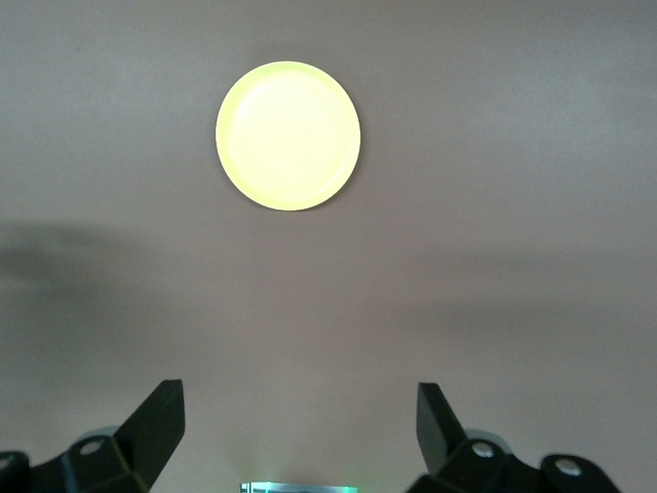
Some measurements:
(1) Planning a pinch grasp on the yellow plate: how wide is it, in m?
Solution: 0.187 meters
